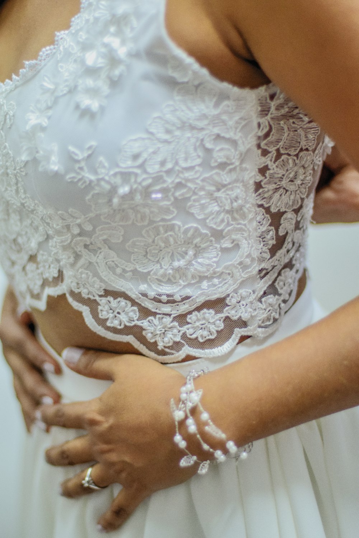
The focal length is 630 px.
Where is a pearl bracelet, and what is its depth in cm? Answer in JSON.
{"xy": [192, 428], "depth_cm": 44.1}
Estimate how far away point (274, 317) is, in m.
0.506
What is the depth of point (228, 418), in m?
0.439
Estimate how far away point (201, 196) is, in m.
0.450
